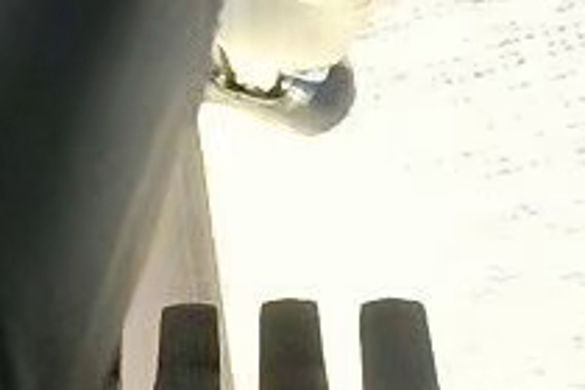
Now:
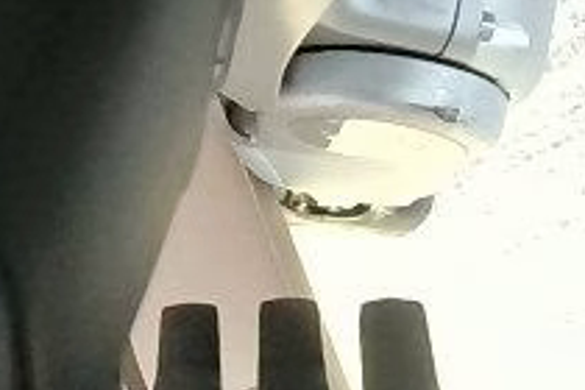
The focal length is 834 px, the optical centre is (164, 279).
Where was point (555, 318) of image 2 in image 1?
[439, 244]
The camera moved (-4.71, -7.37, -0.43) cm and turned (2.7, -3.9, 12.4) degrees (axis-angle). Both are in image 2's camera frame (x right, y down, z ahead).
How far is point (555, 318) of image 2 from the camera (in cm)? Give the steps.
In image 1: (439, 244)
Lens distortion: small
With the camera's turn undone = (439, 244) rotated by (-2.7, 3.9, -12.4) degrees = (492, 217)
Shift in y = 217 - 318 = -101 px
Pixels from centre = 217 - 279 = -62 px
Depth = (focal length · move down - pixels from centre · move ahead) / shift = (834 · (-7.37) - (-62) · (-0.43)) / (-101) = (-6146.58 - 26.66) / (-101) = -6173.24 / (-101) = 61.1 cm
